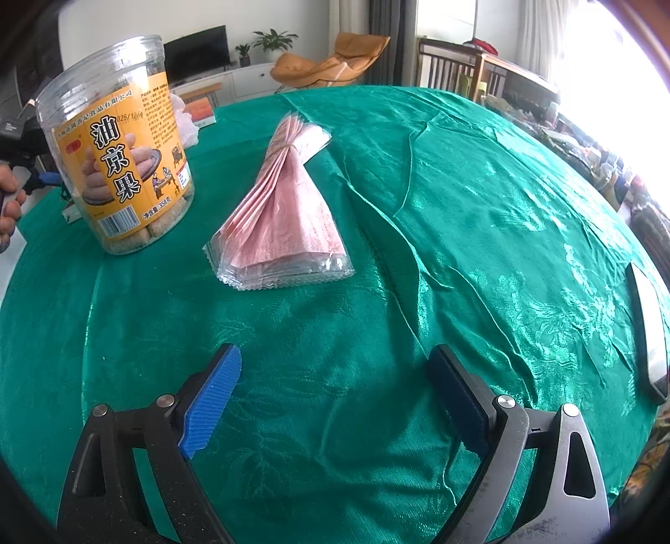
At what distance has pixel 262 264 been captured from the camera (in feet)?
0.387

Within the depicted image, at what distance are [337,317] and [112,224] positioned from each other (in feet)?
0.532

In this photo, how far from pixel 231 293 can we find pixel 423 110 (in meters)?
0.386

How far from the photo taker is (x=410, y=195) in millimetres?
177

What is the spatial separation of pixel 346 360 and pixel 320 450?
41mm

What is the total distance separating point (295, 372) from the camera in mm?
105

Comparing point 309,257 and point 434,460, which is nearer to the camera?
point 434,460

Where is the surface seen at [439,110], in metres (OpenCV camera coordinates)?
(0.177, -0.273, 0.330)

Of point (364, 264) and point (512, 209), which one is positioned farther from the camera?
point (512, 209)

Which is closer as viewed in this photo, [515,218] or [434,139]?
[515,218]

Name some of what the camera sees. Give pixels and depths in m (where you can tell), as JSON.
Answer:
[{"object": "green tablecloth", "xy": [460, 234], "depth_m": 0.153}, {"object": "phone", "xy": [648, 330]}, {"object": "clear plastic jar", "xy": [122, 159]}]

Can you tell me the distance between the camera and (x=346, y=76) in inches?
55.32

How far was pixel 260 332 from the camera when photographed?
0.117 metres

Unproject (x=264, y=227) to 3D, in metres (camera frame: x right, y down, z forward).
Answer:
(-0.034, -0.026, 0.128)

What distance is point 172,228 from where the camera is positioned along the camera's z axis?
0.538 ft

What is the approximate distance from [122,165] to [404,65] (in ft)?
8.509

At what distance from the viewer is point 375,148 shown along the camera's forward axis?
8.83 inches

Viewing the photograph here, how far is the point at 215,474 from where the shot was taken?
0.076m
